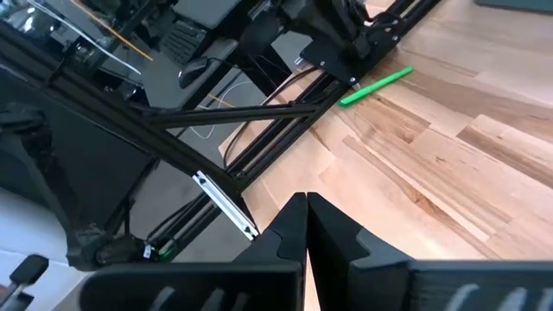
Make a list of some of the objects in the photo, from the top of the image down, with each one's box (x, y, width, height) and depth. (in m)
black metal frame: [0, 0, 440, 250], 0.358 m
black keyboard: [161, 21, 51, 47], 1.031 m
black computer mouse: [178, 57, 31, 32], 0.850 m
green marker: [338, 67, 75, 40], 0.514 m

